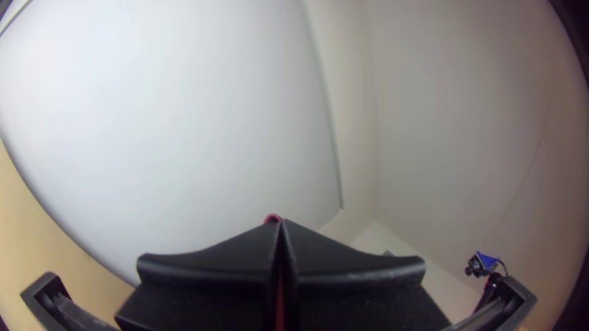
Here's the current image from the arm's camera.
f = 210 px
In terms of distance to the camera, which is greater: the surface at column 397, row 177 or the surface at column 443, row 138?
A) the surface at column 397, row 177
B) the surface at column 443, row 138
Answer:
A
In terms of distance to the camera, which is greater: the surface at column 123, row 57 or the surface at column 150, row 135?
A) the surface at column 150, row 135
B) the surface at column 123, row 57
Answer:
A
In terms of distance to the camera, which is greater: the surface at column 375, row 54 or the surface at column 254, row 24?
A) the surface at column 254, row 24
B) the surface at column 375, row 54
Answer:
B
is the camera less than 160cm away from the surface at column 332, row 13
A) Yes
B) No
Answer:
A
